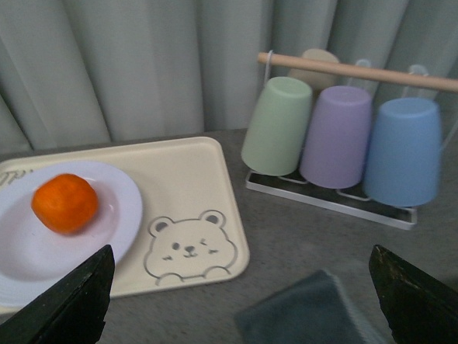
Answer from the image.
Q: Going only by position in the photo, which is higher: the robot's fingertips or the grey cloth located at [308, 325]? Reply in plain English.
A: In the photo, the robot's fingertips appear higher than the grey cloth located at [308, 325].
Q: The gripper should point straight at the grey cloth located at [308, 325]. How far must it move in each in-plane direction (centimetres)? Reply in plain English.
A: The offset is 9.1 cm to the right and 21.1 cm down.
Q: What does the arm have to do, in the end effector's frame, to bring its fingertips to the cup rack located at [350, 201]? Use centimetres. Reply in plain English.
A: In the end effector's own frame, reaching the cup rack located at [350, 201] takes a move of 18.5 cm to the right, 16.5 cm down and 28.2 cm forward.
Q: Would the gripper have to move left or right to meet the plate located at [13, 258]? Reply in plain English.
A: For the plate, it's left.
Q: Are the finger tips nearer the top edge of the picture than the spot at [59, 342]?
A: Yes.
